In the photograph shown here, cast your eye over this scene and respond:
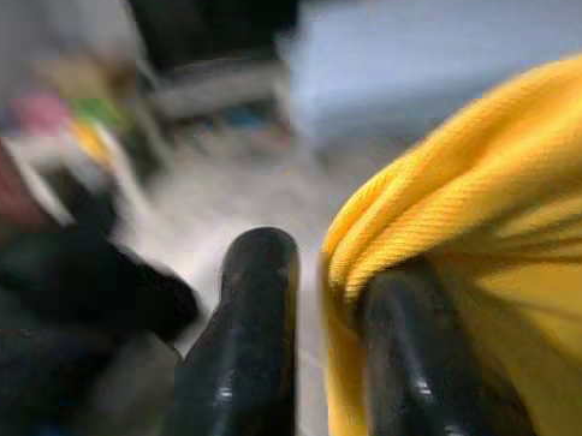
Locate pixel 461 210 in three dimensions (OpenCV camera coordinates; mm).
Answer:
(26, -1, 73)

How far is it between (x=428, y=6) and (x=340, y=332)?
82.7 cm

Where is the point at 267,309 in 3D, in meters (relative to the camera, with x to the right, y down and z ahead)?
(-0.004, 0.015, 0.081)

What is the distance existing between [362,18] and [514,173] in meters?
0.82

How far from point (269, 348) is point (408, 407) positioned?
2.5 centimetres

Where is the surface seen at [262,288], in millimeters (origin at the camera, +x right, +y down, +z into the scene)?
(-5, 12, 83)

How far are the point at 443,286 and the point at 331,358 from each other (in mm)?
23

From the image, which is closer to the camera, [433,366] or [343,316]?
[433,366]

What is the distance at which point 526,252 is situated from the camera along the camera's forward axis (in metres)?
0.09

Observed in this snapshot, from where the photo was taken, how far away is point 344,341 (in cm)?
8.0

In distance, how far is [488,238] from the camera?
0.269 ft

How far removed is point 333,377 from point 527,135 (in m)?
0.05

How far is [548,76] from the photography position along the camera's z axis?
0.07 meters

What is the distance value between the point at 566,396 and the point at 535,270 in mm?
29

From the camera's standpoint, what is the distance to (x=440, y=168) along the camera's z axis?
0.07 metres

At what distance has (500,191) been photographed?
72mm

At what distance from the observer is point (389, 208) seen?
0.252 ft

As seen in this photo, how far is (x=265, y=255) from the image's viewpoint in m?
0.09

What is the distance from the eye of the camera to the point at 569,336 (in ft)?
0.32
